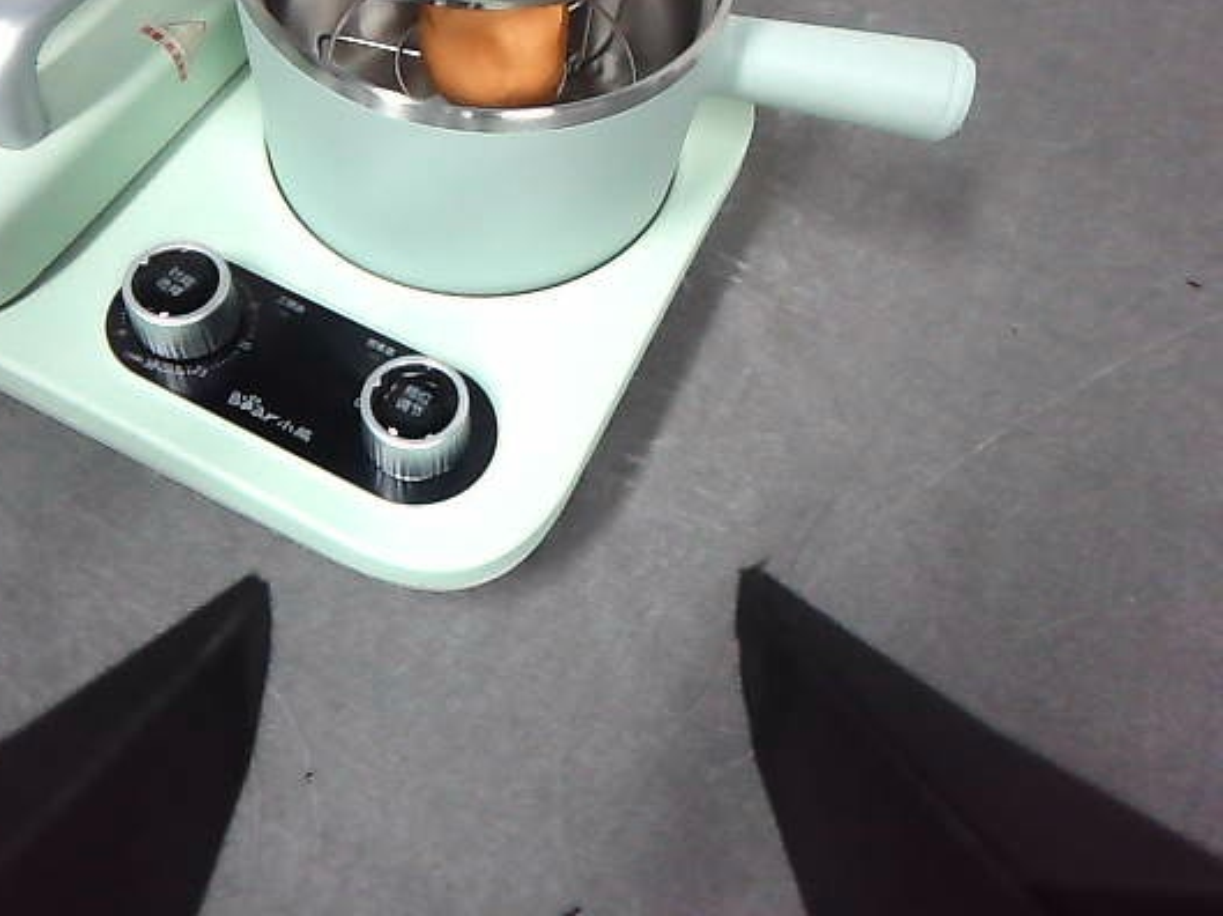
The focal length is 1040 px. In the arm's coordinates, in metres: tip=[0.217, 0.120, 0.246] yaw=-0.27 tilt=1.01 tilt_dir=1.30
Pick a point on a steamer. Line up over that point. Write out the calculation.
Steamer: pixel (477, 151)
Where the gripper would land: below the picture
Gap right in the picture ~ -0.008 m
Gap up in the picture ~ 0.172 m
Picture right, in the arm's axes = (cos(yaw), sin(yaw)) = (cos(-0.27), sin(-0.27)) = (0.964, -0.267)
Picture up, in the arm's axes = (-sin(yaw), cos(yaw)) = (0.267, 0.964)
Move = gap right * picture right + gap up * picture up = -0.008 * (0.964, -0.267) + 0.172 * (0.267, 0.964) = (0.038, 0.168) m
Target = tip + move = (0.217, 0.120) + (0.038, 0.168) = (0.255, 0.288) m
Distance to move = sqrt(0.038**2 + 0.168**2) = 0.172 m
Already lined up (within 0.02 m)? 0.172 >= 0.02, so no
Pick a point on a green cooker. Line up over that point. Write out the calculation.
Green cooker: pixel (544, 419)
Where the gripper would land: below the picture
Gap right in the picture ~ 0.013 m
Gap up in the picture ~ 0.132 m
Picture right, in the arm's axes = (cos(yaw), sin(yaw)) = (cos(-0.27), sin(-0.27)) = (0.964, -0.267)
Picture up, in the arm's axes = (-sin(yaw), cos(yaw)) = (0.267, 0.964)
Move = gap right * picture right + gap up * picture up = 0.013 * (0.964, -0.267) + 0.132 * (0.267, 0.964) = (0.048, 0.124) m
Target = tip + move = (0.217, 0.120) + (0.048, 0.124) = (0.265, 0.244) m
Distance to move = sqrt(0.048**2 + 0.124**2) = 0.133 m
Already lined up (within 0.02 m)? 0.133 >= 0.02, so no
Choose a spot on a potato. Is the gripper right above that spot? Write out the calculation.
Potato: pixel (498, 52)
Where the gripper would land: below the picture
Gap right in the picture ~ -0.002 m
Gap up in the picture ~ 0.221 m
Picture right, in the arm's axes = (cos(yaw), sin(yaw)) = (cos(-0.27), sin(-0.27)) = (0.964, -0.267)
Picture up, in the arm's axes = (-sin(yaw), cos(yaw)) = (0.267, 0.964)
Move = gap right * picture right + gap up * picture up = -0.002 * (0.964, -0.267) + 0.221 * (0.267, 0.964) = (0.057, 0.214) m
Target = tip + move = (0.217, 0.120) + (0.057, 0.214) = (0.274, 0.334) m
Distance to move = sqrt(0.057**2 + 0.214**2) = 0.221 m
Lined up (within 0.02 m)? 0.221 >= 0.02, so no
